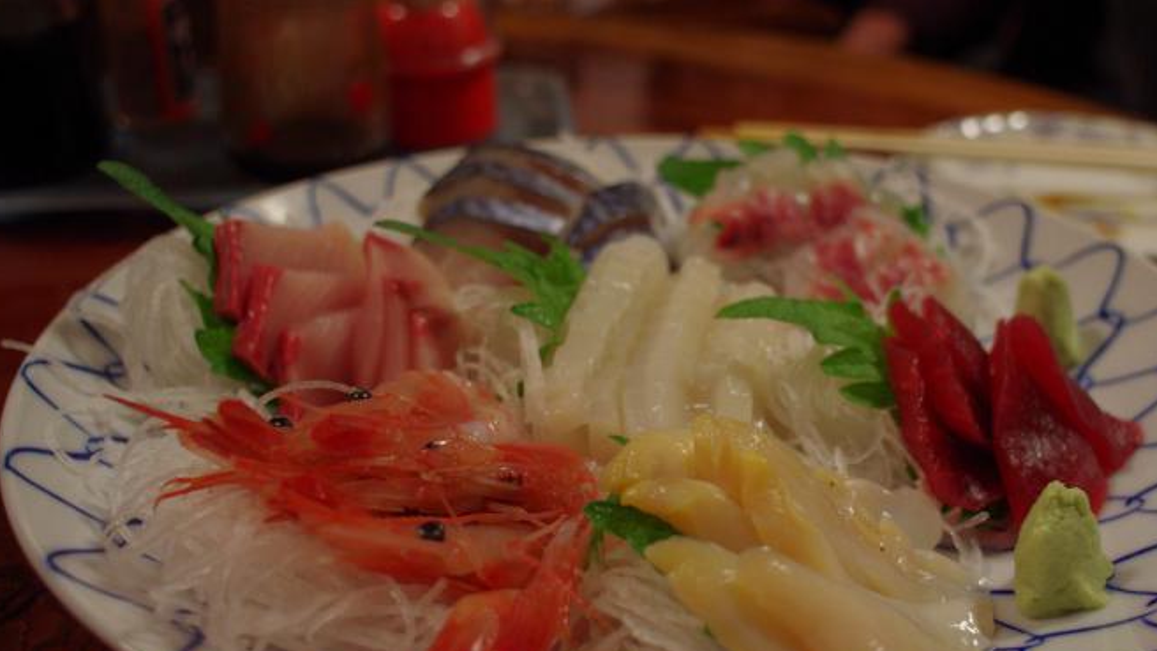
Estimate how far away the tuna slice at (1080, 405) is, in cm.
31.4
